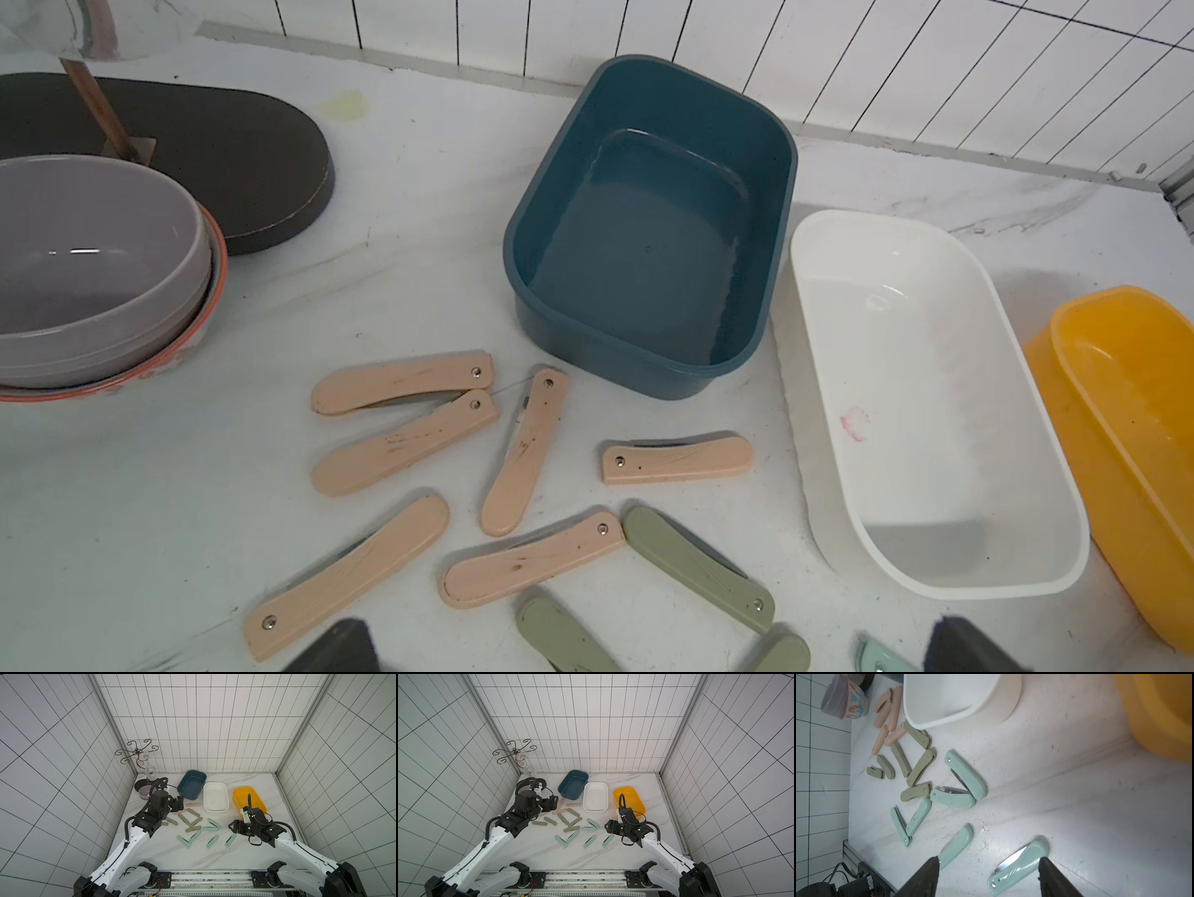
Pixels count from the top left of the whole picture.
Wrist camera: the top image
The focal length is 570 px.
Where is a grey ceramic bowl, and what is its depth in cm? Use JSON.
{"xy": [26, 268], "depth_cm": 27.5}
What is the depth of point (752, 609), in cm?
32.1
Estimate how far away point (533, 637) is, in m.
0.29
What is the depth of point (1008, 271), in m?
0.53
